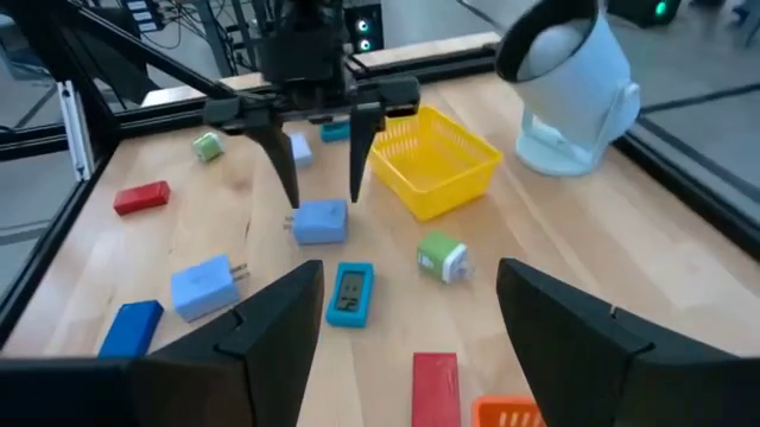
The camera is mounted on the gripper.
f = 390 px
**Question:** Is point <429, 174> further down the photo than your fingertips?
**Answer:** no

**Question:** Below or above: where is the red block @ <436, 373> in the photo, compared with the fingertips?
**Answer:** below

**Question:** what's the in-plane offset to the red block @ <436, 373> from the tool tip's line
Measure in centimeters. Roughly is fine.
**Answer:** 3 cm to the right, then 16 cm down

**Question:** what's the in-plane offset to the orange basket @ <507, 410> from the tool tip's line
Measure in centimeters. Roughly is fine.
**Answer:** 7 cm to the right, then 16 cm down

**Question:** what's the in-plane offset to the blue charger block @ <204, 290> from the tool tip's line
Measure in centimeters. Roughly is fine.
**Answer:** 17 cm to the left, then 14 cm down

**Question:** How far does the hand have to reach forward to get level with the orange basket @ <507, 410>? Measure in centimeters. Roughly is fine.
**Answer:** 9 cm

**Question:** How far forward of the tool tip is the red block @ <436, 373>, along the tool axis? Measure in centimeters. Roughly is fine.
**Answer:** 14 cm

